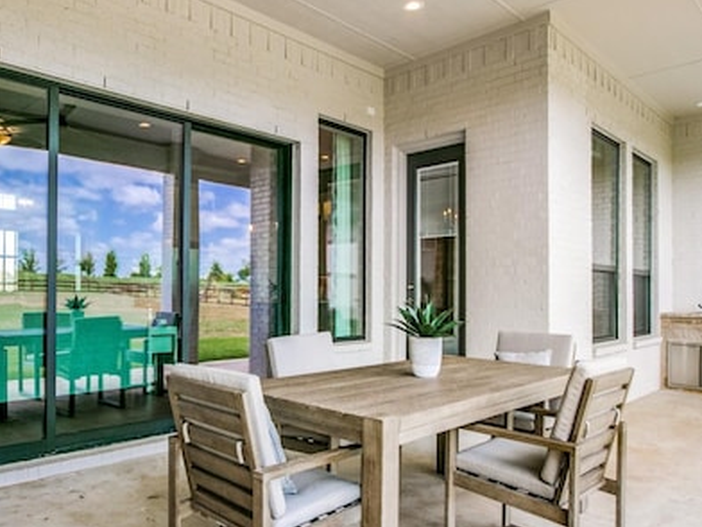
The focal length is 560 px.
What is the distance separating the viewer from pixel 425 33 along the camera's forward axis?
17.5ft

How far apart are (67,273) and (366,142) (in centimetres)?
349

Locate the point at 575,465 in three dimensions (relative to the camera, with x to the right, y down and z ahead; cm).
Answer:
(82, 75, 217)

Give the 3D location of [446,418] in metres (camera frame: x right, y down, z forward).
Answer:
(0.36, 0.61, 2.25)

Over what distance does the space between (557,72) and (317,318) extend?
3.05m

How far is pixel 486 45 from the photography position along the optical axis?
5.42 meters

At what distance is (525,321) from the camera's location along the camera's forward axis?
5042mm

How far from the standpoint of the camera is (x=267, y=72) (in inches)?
195

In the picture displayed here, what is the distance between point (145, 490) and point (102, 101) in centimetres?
265

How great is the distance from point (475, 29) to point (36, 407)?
187 inches

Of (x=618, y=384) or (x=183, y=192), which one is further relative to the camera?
(x=183, y=192)

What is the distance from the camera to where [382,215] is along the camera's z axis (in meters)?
6.08

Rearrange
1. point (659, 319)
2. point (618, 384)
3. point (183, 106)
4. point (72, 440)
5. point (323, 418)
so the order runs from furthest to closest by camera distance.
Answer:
point (659, 319) → point (183, 106) → point (72, 440) → point (618, 384) → point (323, 418)

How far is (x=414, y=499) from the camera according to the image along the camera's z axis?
3.26m

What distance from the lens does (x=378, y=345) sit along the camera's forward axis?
600cm

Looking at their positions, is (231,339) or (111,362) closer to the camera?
(111,362)

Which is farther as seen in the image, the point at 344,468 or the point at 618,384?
the point at 344,468

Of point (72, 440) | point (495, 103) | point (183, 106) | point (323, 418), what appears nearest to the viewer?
point (323, 418)

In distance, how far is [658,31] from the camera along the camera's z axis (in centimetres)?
535

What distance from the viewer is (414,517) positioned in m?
3.01

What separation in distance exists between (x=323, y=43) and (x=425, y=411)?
4.30 metres

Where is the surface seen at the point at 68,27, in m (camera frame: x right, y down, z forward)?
(-1.87, -1.56, 3.55)

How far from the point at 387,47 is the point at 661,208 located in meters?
4.31
